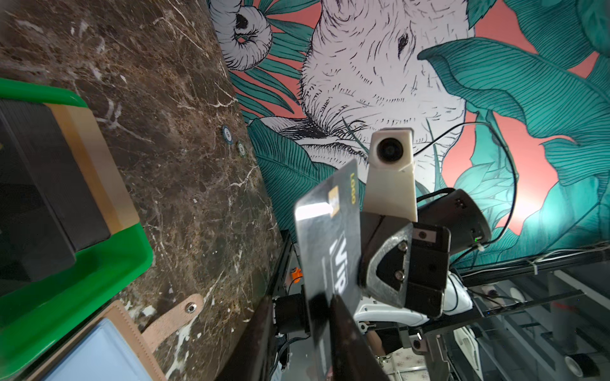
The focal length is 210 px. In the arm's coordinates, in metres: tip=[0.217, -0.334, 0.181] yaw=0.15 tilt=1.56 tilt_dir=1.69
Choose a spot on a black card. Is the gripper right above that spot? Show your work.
Black card: pixel (327, 210)
Going straight down, the gripper lands: below the picture
Offset right in the picture ~ -0.034 m
Offset up in the picture ~ 0.011 m
Picture right, in the arm's axes = (cos(yaw), sin(yaw)) = (cos(0.15), sin(0.15)) = (0.989, 0.149)
Picture up, in the arm's axes = (-sin(yaw), cos(yaw)) = (-0.149, 0.989)
Move = offset right * picture right + offset up * picture up = -0.034 * (0.989, 0.149) + 0.011 * (-0.149, 0.989) = (-0.035, 0.006) m
Target = tip + move = (0.217, -0.334) + (-0.035, 0.006) = (0.182, -0.328) m
Distance to move = sqrt((-0.035)**2 + 0.006**2) = 0.036 m
Lined up (within 0.02 m)? 0.036 >= 0.02, so no
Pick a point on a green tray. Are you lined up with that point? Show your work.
Green tray: pixel (49, 306)
Going straight down, the gripper lands: below the picture
Offset right in the picture ~ -0.016 m
Offset up in the picture ~ 0.027 m
Picture right, in the arm's axes = (cos(yaw), sin(yaw)) = (cos(0.15), sin(0.15)) = (0.989, 0.149)
Picture up, in the arm's axes = (-sin(yaw), cos(yaw)) = (-0.149, 0.989)
Move = offset right * picture right + offset up * picture up = -0.016 * (0.989, 0.149) + 0.027 * (-0.149, 0.989) = (-0.020, 0.024) m
Target = tip + move = (0.217, -0.334) + (-0.020, 0.024) = (0.197, -0.310) m
Distance to move = sqrt((-0.020)**2 + 0.024**2) = 0.031 m
Lined up (within 0.02 m)? 0.031 >= 0.02, so no
